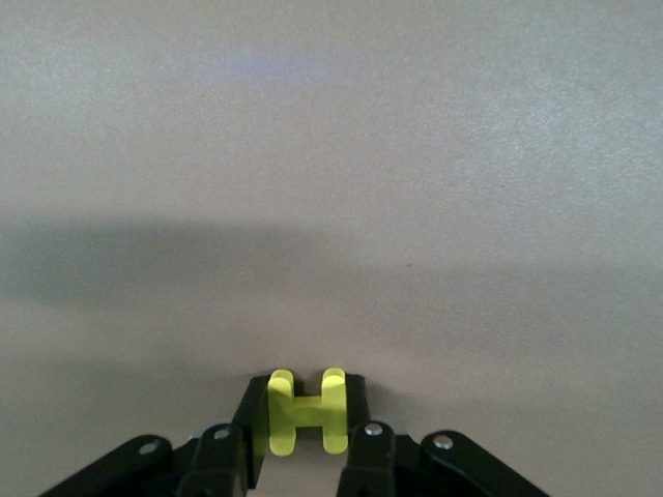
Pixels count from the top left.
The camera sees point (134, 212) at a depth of 15.4 centimeters.
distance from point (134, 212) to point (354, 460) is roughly 11.9 centimeters
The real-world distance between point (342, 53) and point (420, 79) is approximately 2.9 centimeters.
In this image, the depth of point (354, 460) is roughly 9.9 centimeters.
